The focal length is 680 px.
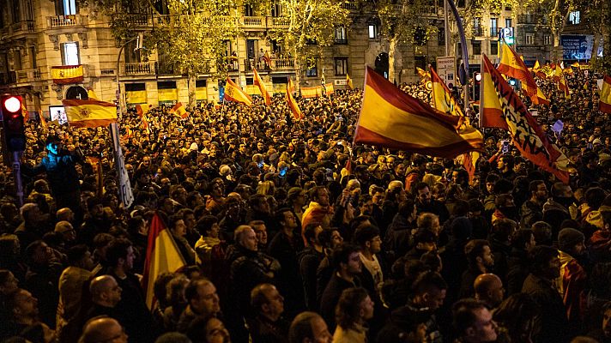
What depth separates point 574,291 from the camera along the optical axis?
17.4ft

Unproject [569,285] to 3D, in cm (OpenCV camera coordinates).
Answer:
(206, 90, 534)

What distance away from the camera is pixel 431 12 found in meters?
58.9

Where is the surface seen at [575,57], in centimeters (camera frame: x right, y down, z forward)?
(2483, -1046, 6281)

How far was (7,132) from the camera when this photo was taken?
31.1 ft

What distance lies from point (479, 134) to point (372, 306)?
4.04 metres

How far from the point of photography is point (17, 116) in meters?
9.55

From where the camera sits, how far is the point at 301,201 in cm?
818

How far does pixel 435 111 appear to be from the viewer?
8.00 metres

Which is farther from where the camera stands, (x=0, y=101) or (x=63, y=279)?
(x=0, y=101)

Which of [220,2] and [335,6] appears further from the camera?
[335,6]

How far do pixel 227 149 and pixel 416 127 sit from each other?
10.3 m

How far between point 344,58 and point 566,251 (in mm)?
49727

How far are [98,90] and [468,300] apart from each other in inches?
1693

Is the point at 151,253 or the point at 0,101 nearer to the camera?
the point at 151,253

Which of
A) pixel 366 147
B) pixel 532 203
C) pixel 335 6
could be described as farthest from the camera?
pixel 335 6

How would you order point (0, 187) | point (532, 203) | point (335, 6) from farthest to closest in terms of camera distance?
point (335, 6), point (0, 187), point (532, 203)

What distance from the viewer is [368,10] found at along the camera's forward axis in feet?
180

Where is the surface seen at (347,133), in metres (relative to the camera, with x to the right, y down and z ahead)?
(1.25, -1.12, 20.05)

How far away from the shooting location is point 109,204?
9.70 meters

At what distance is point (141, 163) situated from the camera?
14789 millimetres

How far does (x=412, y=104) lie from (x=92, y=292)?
441cm

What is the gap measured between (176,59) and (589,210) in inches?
1236
